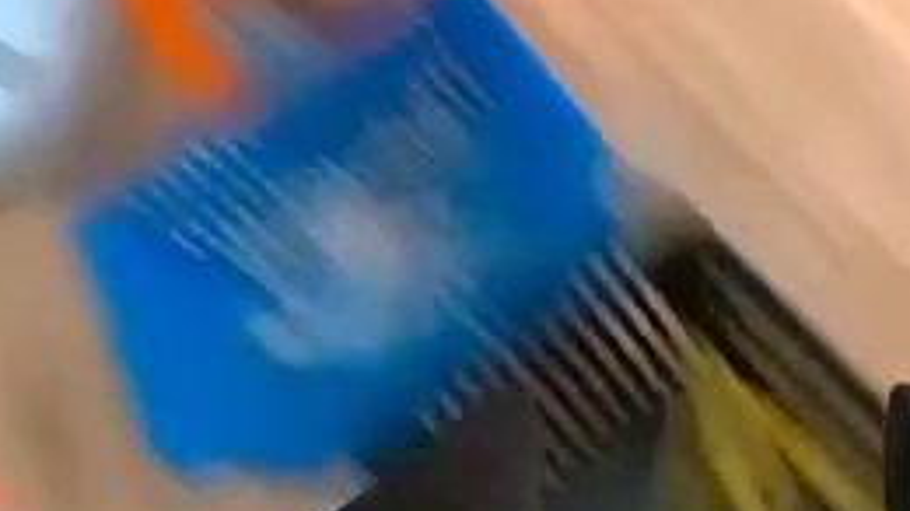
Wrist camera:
Question: how wide the blue basket is in mm?
Answer: 154

